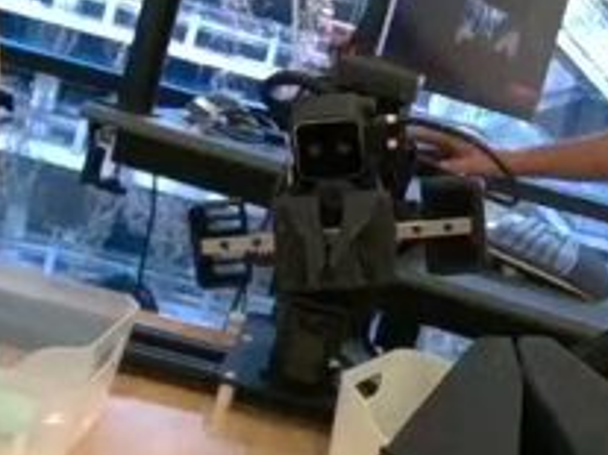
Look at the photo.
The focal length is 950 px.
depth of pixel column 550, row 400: 0.08 m
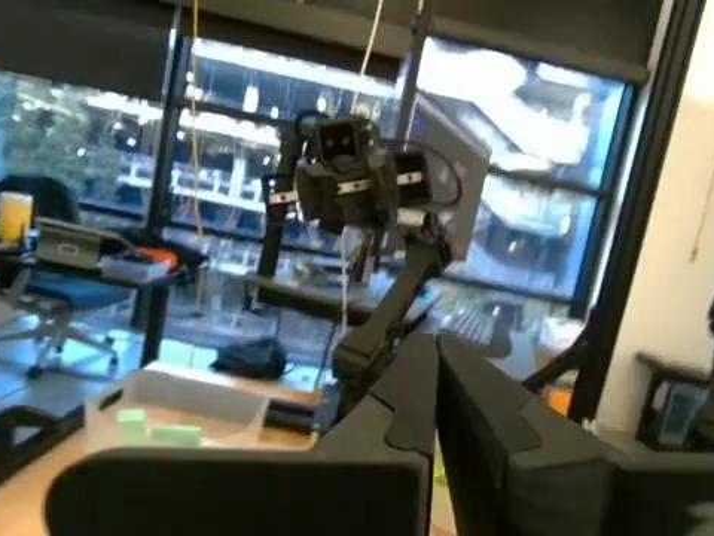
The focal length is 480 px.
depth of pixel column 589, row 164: 3.46 m
